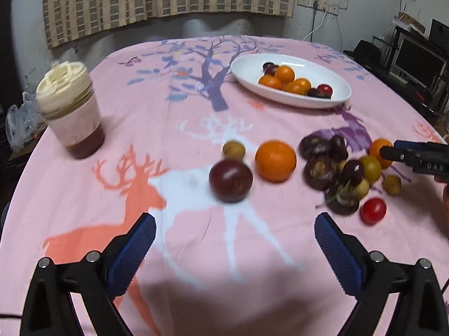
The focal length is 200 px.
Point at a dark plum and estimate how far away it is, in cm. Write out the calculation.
Position in the image: (231, 180)
Opposite edges: (230, 158), (230, 203)
Apparent size = 203 - 158 = 45 px
True size: about 4.2 cm
Depth = focal length * true size / apparent size = 200 * 4.2 / 45 = 18.7 cm
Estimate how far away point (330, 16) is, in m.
0.974
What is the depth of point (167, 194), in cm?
19.3
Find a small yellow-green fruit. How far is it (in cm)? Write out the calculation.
Position in the image: (233, 150)
Opposite edges: (222, 148), (245, 151)
Apparent size = sqrt((245 - 222)^2 + (151 - 148)^2) = 23 px
True size: about 2.6 cm
Depth = focal length * true size / apparent size = 200 * 2.6 / 23 = 22.6 cm
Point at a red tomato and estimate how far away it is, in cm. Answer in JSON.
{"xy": [372, 211], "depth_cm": 16.6}
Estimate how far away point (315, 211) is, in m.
0.190
